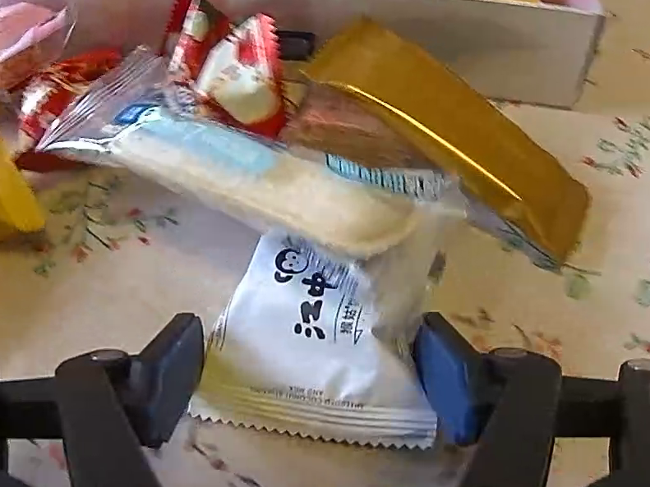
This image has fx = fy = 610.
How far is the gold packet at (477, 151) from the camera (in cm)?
20.2
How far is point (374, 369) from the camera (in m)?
0.126
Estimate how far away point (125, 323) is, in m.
0.167
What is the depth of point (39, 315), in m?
0.169
